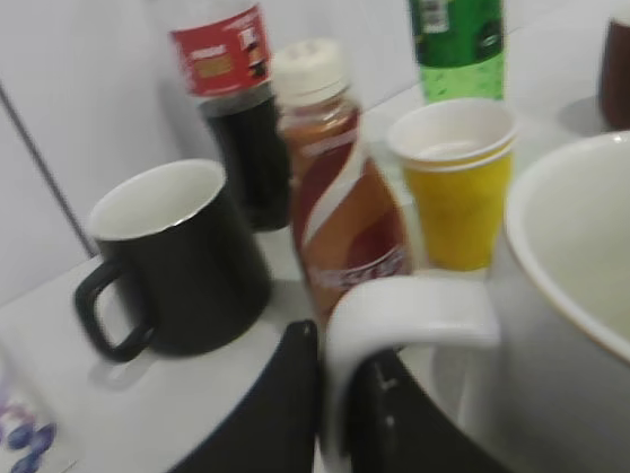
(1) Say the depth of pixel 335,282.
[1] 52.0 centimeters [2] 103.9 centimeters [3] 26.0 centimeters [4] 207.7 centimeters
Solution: [3] 26.0 centimeters
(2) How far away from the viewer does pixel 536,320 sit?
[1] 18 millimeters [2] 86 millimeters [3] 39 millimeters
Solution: [2] 86 millimeters
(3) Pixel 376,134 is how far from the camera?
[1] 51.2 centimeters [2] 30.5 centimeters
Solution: [1] 51.2 centimeters
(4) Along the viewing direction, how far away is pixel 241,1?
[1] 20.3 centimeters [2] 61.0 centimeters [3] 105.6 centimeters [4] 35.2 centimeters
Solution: [4] 35.2 centimeters
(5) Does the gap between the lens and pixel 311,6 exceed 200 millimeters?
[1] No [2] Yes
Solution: [2] Yes
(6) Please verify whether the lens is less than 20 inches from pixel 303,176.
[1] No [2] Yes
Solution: [2] Yes
